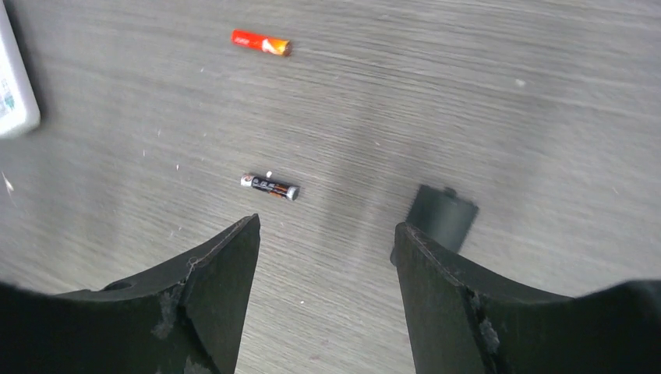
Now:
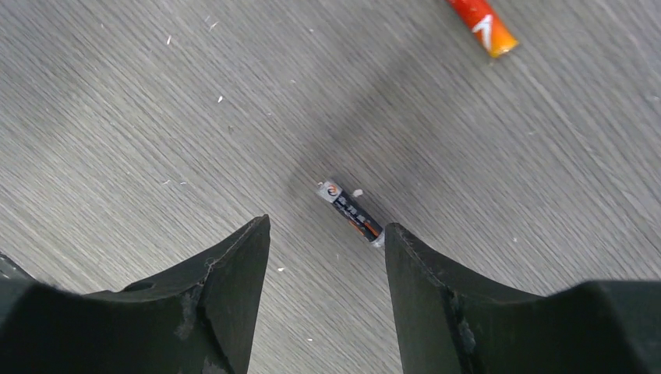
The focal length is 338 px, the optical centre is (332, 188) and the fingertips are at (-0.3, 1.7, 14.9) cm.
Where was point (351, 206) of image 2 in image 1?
[262, 181]
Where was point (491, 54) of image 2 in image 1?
[280, 54]
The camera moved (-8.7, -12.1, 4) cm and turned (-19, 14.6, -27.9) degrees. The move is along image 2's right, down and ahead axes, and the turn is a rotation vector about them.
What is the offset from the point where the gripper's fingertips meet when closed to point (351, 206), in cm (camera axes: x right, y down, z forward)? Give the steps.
In image 1: (262, 181)
Lens distortion: small
With the camera's turn undone = (262, 181) rotated by (19, -14.6, 27.9) degrees = (201, -1)
Disparity in y = -1 - 206 = -207 px
Pixels from centre = -1 - 188 = -189 px
Depth = (focal length × move down - pixels from centre × move ahead) / disparity = (338 × (-12.1) - (-189) × 4) / (-207) = (-4089.8 - (-756)) / (-207) = -3333.8 / (-207) = 16.1 cm
Right of the camera = (x - centre x) × depth / focal length = (351 - 332) × 16.1 / 338 = 0.9 cm
Down from the camera = (y - centre y) × depth / focal length = (206 - 188) × 16.1 / 338 = 0.9 cm
From the fingertips = (right, down, depth) - fingertips = (0.9, 0.9, 16.1) - (-0.3, 1.7, 14.9) = (1.2, -0.8, 1.2) cm
Between the fingers? maybe
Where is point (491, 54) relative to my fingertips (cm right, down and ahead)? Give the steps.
In image 1: (280, 54)
Lens distortion: small
With the camera's turn undone = (280, 54) rotated by (19, -14.6, 27.9) degrees = (290, -148)
Disparity in y = -148 - 54 = -202 px
Pixels from centre = -148 - 188 = -336 px
Depth = (focal length × move down - pixels from centre × move ahead) / disparity = (338 × (-12.1) - (-336) × 4) / (-202) = (-4089.8 - (-1344)) / (-202) = -2745.8 / (-202) = 13.6 cm
Right of the camera = (x - centre x) × depth / focal length = (491 - 332) × 13.6 / 338 = 6.4 cm
Down from the camera = (y - centre y) × depth / focal length = (54 - 188) × 13.6 / 338 = -5.4 cm
From the fingertips = (right, down, depth) - fingertips = (6.4, -5.4, 13.6) - (-0.3, 1.7, 14.9) = (6.7, -7.1, -1.3) cm
Between the fingers? no
